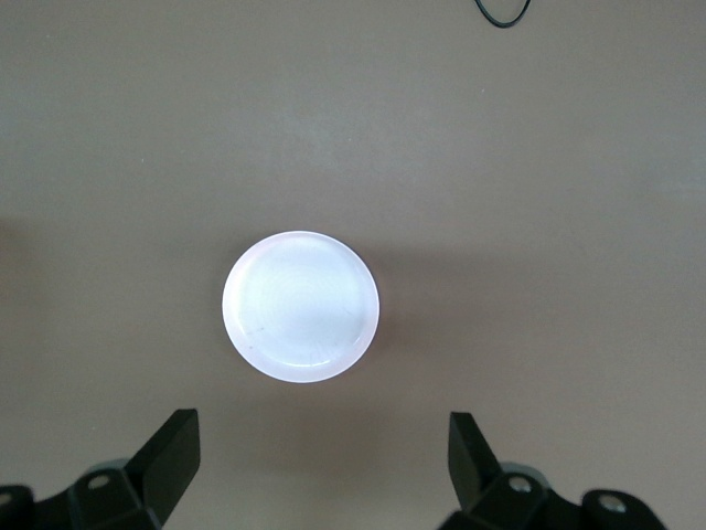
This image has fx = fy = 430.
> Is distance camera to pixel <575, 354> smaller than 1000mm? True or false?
true
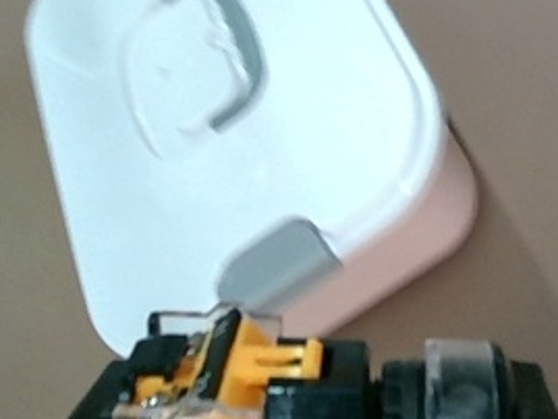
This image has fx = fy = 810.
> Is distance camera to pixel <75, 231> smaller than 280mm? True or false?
false
